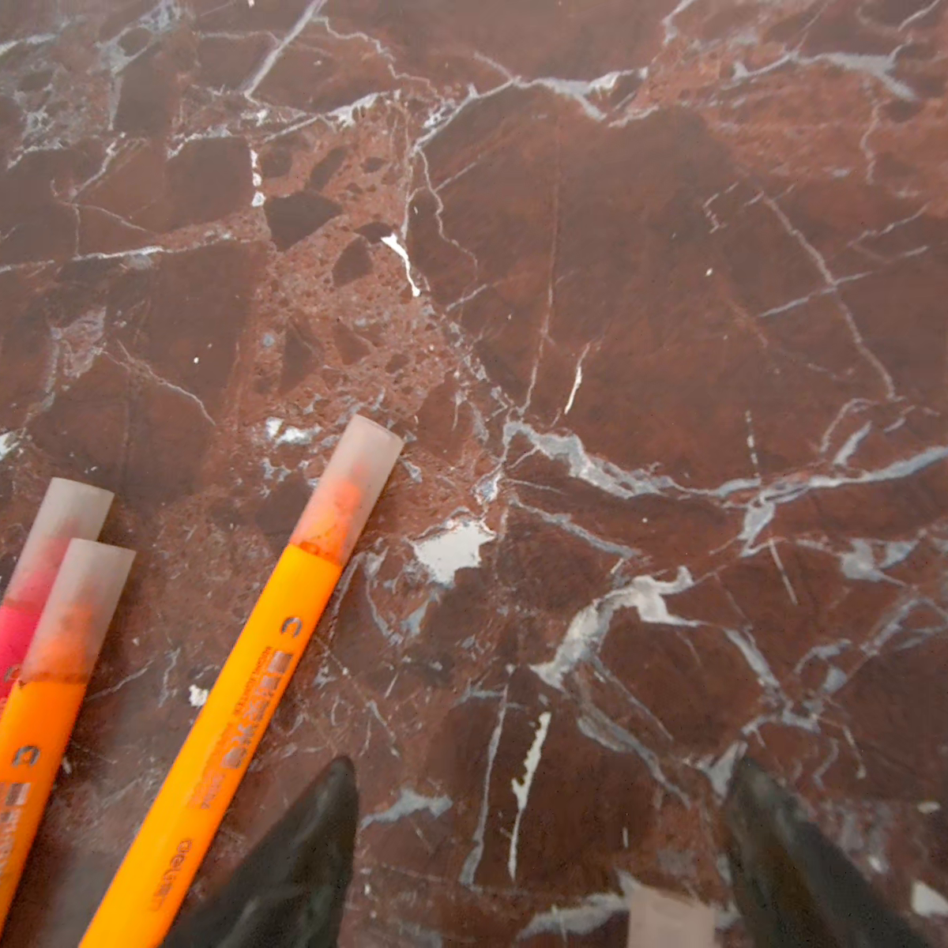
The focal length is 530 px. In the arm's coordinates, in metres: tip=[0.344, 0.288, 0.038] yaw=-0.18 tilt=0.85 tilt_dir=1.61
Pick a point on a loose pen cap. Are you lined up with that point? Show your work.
Loose pen cap: at (668, 917)
Going straight down, the gripper lands at: (559, 762)
Offset right in the image ≈ 0.021 m
Offset up in the image ≈ -0.027 m
Image right, in the arm's axes = (cos(yaw), sin(yaw)) = (cos(-0.18), sin(-0.18)) = (0.984, -0.179)
Image up, in the arm's axes = (-sin(yaw), cos(yaw)) = (0.179, 0.984)
Move = offset right × image right + offset up × image up = 0.021 × (0.984, -0.179) + (-0.027) × (0.179, 0.984) = (0.016, -0.030) m
Target = tip + move = (0.344, 0.288) + (0.016, -0.030) = (0.360, 0.258) m
Distance to move = √(0.016² + (-0.030)²) = 0.034 m
Lined up (within 0.02 m)? 0.034 ≥ 0.02, so no
